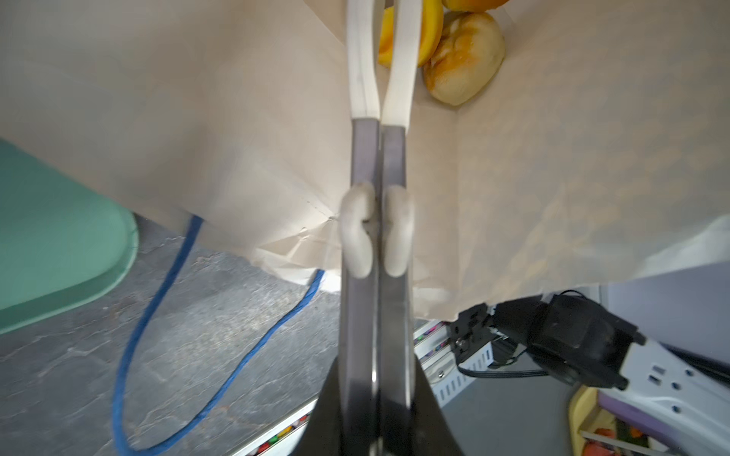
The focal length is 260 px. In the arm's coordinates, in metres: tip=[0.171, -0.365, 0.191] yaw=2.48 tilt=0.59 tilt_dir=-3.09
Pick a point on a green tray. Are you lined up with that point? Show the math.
Green tray: at (69, 241)
Where the gripper would land: (284, 265)
Offset right in the image ~ -0.145 m
Offset up in the image ~ 0.033 m
Image right, in the arm's axes = (cos(yaw), sin(yaw)) = (cos(2.48), sin(2.48)) = (-0.789, 0.614)
Image up, in the arm's axes = (-sin(yaw), cos(yaw)) = (-0.614, -0.789)
Move = offset right * image right + offset up * image up = -0.145 * (-0.789, 0.614) + 0.033 * (-0.614, -0.789) = (0.094, -0.115) m
Goal = tip + move = (0.171, -0.365) + (0.094, -0.115) = (0.265, -0.480) m
Distance to move = sqrt(0.094**2 + (-0.115)**2) = 0.149 m
Lined up (within 0.02 m)? 0.149 >= 0.02, so no
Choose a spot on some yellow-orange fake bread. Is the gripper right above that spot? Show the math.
Yellow-orange fake bread: at (465, 62)
Where the gripper would land: (284, 265)
Offset right in the image ~ 0.135 m
Offset up in the image ~ 0.166 m
Image right, in the arm's axes = (cos(yaw), sin(yaw)) = (cos(2.48), sin(2.48)) = (-0.789, 0.614)
Image up, in the arm's axes = (-sin(yaw), cos(yaw)) = (-0.614, -0.789)
Move = offset right * image right + offset up * image up = 0.135 * (-0.789, 0.614) + 0.166 * (-0.614, -0.789) = (-0.208, -0.048) m
Goal = tip + move = (0.171, -0.365) + (-0.208, -0.048) = (-0.037, -0.413) m
Distance to move = sqrt((-0.208)**2 + (-0.048)**2) = 0.213 m
Lined up (within 0.02 m)? 0.213 >= 0.02, so no
